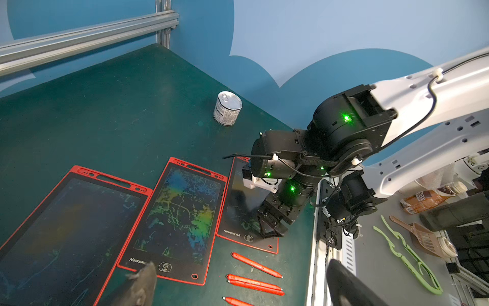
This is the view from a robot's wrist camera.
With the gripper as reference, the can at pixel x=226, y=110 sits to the left.
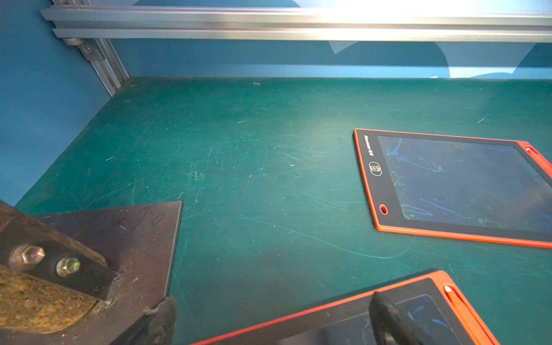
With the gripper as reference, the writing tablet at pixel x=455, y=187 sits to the right.
